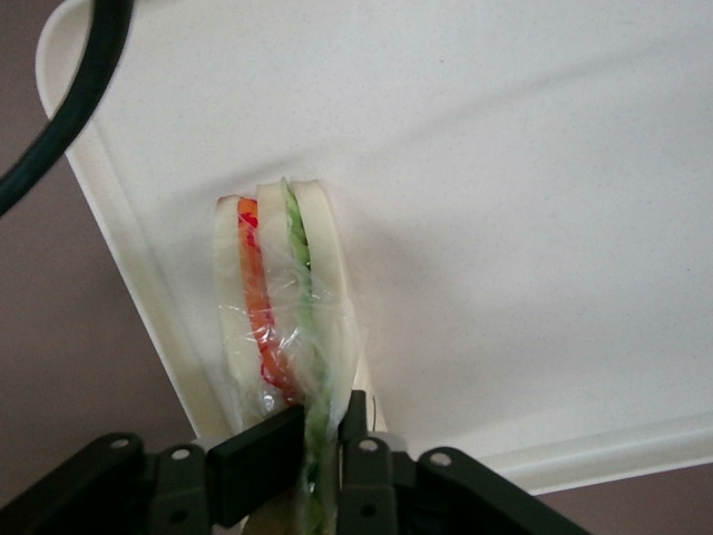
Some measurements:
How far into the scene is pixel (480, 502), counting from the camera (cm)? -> 9.4
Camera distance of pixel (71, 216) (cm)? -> 19.9
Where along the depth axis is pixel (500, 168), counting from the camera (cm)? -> 18.1
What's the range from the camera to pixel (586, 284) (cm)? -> 19.3
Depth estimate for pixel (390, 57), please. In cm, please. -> 17.1
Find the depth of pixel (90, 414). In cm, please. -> 23.0
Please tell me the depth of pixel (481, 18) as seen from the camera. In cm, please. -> 16.5
